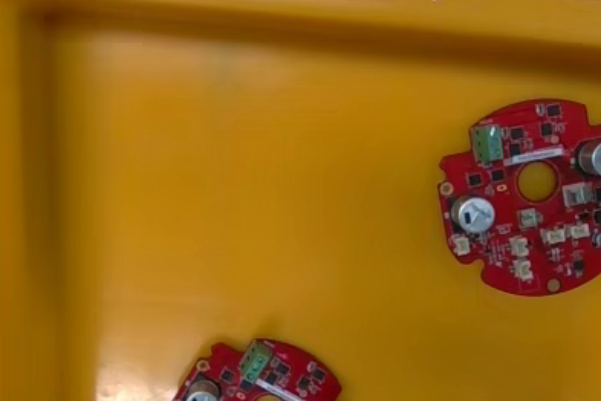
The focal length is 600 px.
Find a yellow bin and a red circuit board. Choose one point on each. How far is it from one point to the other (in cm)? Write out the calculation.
Yellow bin: pixel (115, 172), depth ~ 28.3 cm
Red circuit board: pixel (574, 233), depth ~ 27.3 cm
Gap across the image ~ 21.4 cm
Depth gap = 28.3 - 27.3 = 1.0 cm
Straight-line distance = sqrt(gap across the image**2 + depth gap**2) = sqrt(21.4**2 + 1.0**2) = 21.4 cm
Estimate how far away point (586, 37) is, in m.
0.20
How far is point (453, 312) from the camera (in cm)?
30.3
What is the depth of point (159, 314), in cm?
30.5
